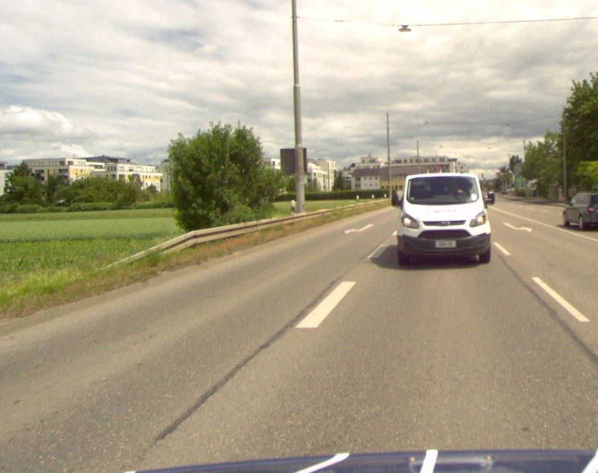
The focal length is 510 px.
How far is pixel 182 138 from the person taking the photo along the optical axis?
53.2 feet

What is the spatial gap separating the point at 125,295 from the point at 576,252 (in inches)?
389

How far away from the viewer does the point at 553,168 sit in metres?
67.9

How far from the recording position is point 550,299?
700 centimetres

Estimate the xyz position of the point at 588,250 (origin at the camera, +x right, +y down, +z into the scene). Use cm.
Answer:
(750, 44, 1183)

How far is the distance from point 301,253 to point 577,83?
164ft

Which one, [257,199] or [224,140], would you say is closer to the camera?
[224,140]

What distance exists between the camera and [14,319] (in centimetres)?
727

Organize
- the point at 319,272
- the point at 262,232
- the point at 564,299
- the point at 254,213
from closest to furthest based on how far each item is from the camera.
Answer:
1. the point at 564,299
2. the point at 319,272
3. the point at 262,232
4. the point at 254,213

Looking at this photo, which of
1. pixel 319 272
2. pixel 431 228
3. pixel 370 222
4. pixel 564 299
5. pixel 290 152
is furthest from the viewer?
pixel 370 222

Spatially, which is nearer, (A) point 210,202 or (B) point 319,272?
(B) point 319,272

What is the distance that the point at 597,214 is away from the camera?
598 inches

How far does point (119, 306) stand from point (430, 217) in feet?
18.0

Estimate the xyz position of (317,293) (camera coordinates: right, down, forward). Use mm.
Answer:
(399, 941, 8838)

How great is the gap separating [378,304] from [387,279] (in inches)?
79.1

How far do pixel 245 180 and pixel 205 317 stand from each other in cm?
945

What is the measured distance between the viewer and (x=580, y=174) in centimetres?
4597

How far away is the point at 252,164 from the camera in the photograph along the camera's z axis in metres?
16.6

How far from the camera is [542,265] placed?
992cm

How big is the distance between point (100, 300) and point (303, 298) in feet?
9.52

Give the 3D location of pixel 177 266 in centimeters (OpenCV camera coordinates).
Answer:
(-225, 56, 1121)

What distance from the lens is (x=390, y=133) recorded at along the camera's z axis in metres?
55.5

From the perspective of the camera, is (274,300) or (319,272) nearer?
(274,300)
